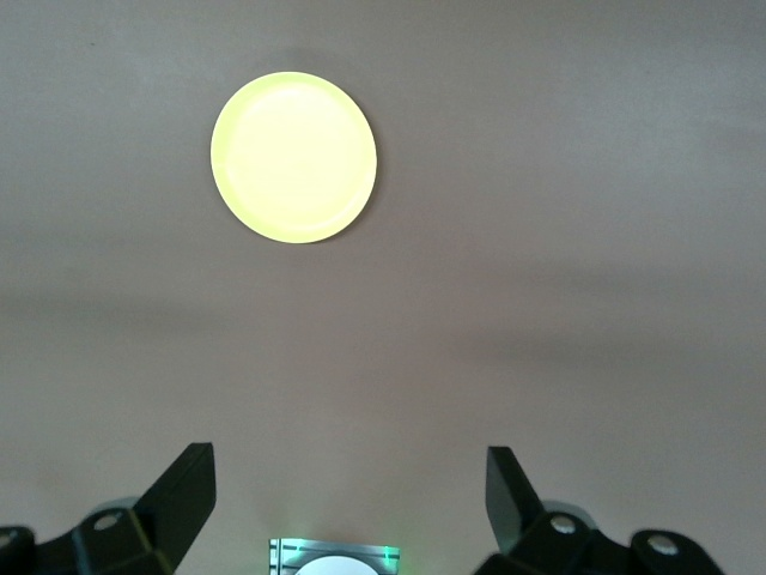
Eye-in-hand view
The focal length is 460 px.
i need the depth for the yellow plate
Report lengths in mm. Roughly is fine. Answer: 527 mm.
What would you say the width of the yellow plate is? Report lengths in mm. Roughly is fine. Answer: 186 mm.
